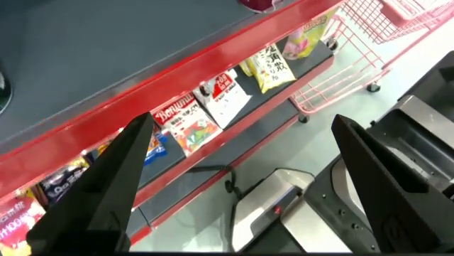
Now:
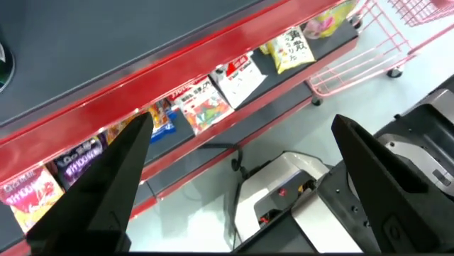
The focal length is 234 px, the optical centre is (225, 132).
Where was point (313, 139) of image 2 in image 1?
[304, 155]
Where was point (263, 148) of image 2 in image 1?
[255, 167]
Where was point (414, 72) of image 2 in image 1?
[392, 86]
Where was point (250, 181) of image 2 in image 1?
[244, 201]
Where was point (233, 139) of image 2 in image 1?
[224, 161]
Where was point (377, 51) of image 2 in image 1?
[354, 68]
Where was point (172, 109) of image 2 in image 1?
[162, 133]
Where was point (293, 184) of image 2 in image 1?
[287, 200]
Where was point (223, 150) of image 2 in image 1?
[215, 172]
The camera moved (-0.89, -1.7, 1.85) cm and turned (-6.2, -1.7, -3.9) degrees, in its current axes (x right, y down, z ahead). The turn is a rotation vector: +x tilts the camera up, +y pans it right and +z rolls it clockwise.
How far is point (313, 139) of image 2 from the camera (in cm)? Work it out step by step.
Match in image 1: (304, 155)
Lens distortion: small
Corrected for the turn = (304, 155) rotated by (6.2, 1.7, 3.9) degrees = (310, 135)
Parallax in y = 135 − 139 = -4 px, too small to triangulate
Depth ≈ 120.5 cm
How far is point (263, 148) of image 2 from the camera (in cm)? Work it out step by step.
Match in image 1: (255, 167)
Lens distortion: small
Corrected for the turn = (255, 167) rotated by (6.2, 1.7, 3.9) degrees = (260, 144)
Parallax in y = 144 − 148 = -4 px, too small to triangulate
Depth ≈ 114.5 cm
